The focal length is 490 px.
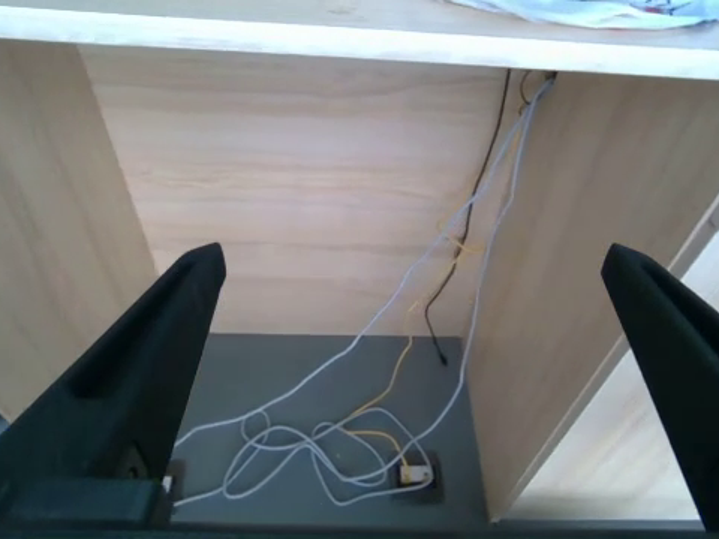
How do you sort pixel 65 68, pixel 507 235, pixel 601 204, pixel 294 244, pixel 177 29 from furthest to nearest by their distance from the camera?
pixel 294 244 → pixel 507 235 → pixel 65 68 → pixel 601 204 → pixel 177 29

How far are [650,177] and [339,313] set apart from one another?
34.26 inches

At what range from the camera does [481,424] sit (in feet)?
3.771

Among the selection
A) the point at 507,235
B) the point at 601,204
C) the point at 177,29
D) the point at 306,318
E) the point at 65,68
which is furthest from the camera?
the point at 306,318

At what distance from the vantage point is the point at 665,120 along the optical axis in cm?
52.3

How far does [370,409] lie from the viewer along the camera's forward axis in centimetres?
122.0

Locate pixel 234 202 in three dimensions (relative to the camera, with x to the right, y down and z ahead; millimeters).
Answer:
(-253, -135, 1059)

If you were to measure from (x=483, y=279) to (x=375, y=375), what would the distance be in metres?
0.368

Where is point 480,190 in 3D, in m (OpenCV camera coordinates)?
(0.246, -0.157, 1.016)

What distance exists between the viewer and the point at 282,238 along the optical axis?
3.706 ft

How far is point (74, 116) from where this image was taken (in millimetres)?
845

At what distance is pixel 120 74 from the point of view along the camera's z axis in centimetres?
87.6

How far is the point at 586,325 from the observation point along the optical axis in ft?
2.209

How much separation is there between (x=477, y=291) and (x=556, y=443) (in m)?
0.481

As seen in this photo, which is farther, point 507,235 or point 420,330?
point 420,330

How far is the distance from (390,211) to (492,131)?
0.869 feet

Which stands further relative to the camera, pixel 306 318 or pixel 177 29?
pixel 306 318

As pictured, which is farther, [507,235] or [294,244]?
[294,244]

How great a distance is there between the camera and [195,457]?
1.146 metres

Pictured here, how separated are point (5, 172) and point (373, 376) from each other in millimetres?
869

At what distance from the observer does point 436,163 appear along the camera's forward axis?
98.8 cm

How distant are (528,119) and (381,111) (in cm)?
25.5

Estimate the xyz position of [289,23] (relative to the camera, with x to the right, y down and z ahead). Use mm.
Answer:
(-40, -143, 301)
